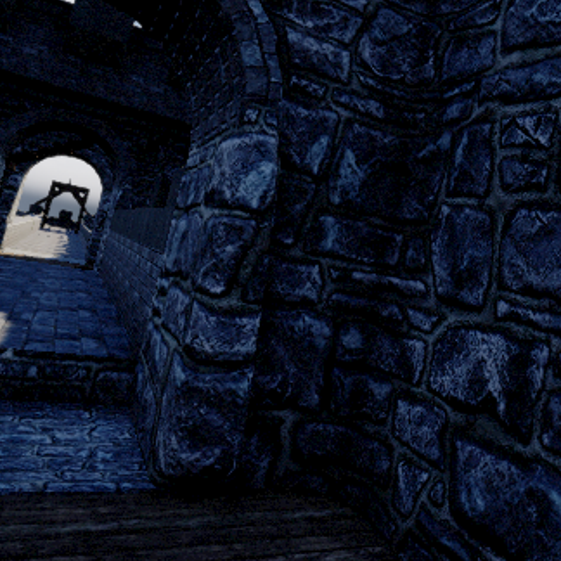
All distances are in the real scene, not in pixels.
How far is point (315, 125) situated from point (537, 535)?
3336 mm

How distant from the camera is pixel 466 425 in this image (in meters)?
3.74

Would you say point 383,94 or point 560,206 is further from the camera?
point 383,94

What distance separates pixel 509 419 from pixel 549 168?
1.59 m

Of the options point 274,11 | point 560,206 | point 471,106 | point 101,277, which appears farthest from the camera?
point 101,277

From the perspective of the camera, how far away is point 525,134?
353 cm

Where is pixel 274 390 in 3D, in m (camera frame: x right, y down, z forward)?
(0.00, 0.86, 4.81)

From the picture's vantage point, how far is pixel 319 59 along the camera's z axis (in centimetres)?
458

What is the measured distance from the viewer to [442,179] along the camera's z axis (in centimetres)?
439

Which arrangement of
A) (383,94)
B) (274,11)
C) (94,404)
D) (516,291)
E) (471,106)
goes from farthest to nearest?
(94,404), (383,94), (274,11), (471,106), (516,291)

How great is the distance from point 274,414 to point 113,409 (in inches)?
84.7

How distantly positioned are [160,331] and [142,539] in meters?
2.06

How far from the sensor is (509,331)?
11.3 feet

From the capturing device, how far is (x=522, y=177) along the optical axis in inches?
138

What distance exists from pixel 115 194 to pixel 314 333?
12.8 m

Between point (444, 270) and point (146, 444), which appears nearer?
point (444, 270)

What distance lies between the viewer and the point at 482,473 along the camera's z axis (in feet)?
11.6

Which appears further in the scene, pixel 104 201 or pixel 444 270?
pixel 104 201

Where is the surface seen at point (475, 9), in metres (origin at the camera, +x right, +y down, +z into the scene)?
(1.67, -2.33, 4.28)

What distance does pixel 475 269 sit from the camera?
12.6 ft

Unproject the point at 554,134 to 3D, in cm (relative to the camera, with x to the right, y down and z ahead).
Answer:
(179, -94, 327)

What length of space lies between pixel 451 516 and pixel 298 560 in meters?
1.00

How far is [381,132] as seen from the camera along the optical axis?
15.8 feet
